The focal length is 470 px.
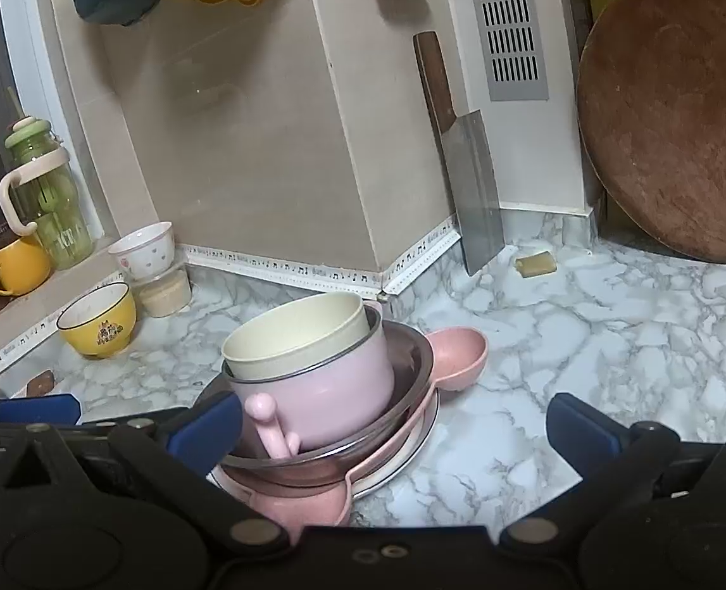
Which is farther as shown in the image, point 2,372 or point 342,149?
point 2,372

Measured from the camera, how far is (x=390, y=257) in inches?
19.66

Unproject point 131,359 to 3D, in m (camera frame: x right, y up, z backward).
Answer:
(-0.332, -0.093, -0.615)

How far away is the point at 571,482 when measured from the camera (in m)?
0.300

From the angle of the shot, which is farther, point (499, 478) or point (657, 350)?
point (657, 350)

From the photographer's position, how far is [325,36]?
377mm

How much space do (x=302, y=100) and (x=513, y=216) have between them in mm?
336

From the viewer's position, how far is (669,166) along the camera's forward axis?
0.446 m

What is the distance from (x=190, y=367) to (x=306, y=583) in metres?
0.559

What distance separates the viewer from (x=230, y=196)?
590 millimetres

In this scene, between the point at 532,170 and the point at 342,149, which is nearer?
the point at 342,149

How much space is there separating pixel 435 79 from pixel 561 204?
23.4cm

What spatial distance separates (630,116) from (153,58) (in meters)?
0.617

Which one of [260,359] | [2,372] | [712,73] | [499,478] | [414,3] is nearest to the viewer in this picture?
[260,359]

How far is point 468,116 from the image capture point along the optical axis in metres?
0.539

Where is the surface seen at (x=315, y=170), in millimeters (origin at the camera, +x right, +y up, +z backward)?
(-49, 126, -468)

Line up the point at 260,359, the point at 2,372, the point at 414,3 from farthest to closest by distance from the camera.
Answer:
the point at 2,372 → the point at 414,3 → the point at 260,359

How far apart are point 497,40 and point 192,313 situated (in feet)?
1.905

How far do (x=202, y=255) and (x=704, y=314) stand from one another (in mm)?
698

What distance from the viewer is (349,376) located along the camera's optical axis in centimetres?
30.2

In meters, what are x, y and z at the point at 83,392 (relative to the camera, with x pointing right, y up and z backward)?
(-0.392, -0.137, -0.566)

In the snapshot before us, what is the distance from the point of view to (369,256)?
48.7 cm

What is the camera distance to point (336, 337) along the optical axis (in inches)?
11.92
